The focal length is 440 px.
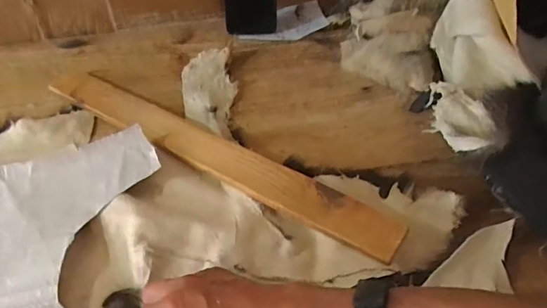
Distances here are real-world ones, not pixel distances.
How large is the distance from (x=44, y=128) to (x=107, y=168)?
12.3 cm

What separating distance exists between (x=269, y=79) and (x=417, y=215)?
280mm

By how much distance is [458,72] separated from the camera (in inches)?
21.37

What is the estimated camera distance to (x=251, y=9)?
65.1 centimetres

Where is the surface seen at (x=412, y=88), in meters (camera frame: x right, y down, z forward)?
(0.182, -0.085, 0.573)

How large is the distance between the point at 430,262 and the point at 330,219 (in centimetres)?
10.3

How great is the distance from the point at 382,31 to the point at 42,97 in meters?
0.470

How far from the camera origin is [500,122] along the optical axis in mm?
418

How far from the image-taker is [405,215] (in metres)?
0.438

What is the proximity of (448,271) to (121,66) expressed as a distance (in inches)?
19.28

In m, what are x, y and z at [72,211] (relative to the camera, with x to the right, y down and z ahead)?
(-0.199, 0.057, 0.431)

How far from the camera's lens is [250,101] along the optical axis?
0.577 metres

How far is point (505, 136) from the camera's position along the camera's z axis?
1.354 feet

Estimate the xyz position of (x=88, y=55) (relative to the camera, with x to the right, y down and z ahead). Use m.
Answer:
(-0.267, -0.142, 0.632)

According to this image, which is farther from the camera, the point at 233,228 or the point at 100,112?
the point at 100,112

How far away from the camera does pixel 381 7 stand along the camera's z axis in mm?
641

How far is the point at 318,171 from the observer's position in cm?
48.5

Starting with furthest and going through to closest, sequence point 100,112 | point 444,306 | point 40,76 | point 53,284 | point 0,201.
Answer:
point 40,76
point 100,112
point 0,201
point 53,284
point 444,306

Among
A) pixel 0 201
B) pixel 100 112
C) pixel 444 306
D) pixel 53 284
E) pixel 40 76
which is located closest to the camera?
pixel 444 306

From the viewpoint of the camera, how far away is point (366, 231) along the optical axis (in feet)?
1.325

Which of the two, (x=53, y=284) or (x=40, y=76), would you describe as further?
(x=40, y=76)

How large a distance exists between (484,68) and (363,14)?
20.9 cm

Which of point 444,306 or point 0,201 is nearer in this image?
point 444,306
